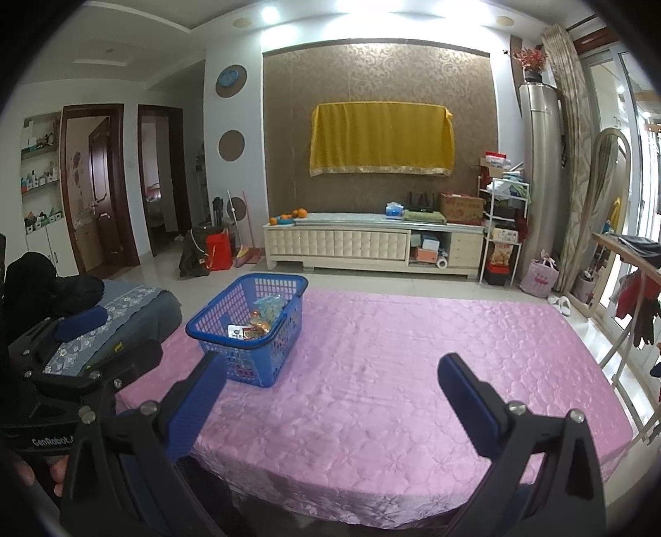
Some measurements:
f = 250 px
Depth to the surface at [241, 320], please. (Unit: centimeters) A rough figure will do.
56
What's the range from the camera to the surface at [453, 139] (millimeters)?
1534
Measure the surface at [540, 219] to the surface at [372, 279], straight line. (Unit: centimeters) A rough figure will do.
138
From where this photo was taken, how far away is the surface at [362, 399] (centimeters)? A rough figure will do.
39
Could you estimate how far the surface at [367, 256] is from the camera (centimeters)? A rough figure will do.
181
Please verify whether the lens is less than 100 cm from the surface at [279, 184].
nope
